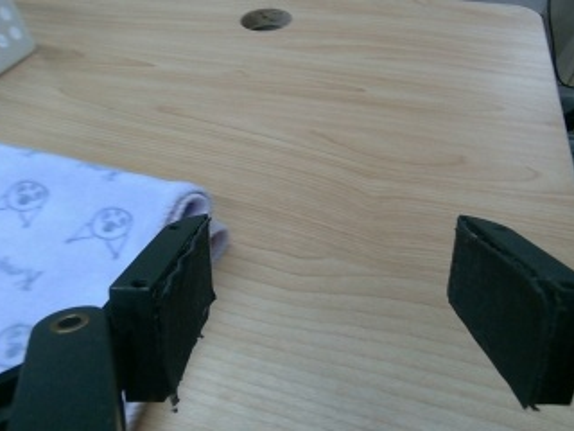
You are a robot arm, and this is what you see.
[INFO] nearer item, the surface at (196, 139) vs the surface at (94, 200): The surface at (94, 200).
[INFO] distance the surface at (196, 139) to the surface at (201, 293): 7.3 inches.
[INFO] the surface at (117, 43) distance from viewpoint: 14.0 inches.
